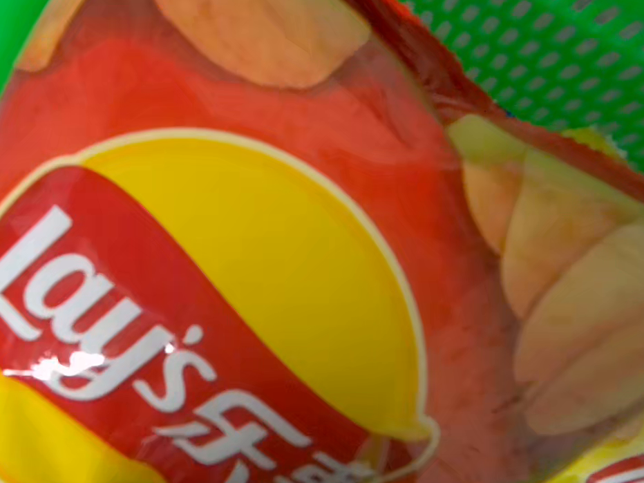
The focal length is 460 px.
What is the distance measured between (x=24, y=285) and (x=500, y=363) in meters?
0.08

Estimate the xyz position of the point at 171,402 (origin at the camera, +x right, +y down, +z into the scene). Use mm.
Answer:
(-25, 25, 73)

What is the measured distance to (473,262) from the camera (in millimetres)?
83

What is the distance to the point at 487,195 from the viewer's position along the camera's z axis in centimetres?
8.3

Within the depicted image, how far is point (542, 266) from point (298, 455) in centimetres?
5.0

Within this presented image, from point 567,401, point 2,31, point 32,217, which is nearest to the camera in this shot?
point 32,217

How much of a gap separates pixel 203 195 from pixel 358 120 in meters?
0.03

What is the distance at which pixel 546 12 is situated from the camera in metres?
0.15

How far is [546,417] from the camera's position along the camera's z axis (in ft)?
0.30

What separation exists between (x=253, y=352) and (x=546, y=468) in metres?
0.06

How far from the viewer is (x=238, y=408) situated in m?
0.07

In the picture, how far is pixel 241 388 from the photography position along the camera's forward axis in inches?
2.93

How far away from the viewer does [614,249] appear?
8.8 cm

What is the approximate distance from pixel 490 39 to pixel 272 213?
12.3 cm

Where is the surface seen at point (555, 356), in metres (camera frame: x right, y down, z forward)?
(0.039, 0.019, 0.088)

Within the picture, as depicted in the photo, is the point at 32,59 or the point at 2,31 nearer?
the point at 32,59

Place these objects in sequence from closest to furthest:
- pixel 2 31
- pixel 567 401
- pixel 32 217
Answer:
pixel 32 217 → pixel 567 401 → pixel 2 31

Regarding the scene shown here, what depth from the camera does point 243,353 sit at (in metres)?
0.07

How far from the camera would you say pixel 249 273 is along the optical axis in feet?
0.24

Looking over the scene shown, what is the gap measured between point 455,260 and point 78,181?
62 mm

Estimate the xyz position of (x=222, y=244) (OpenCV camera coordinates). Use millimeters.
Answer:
(-16, 1, 72)

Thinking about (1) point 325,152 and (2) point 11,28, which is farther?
(2) point 11,28
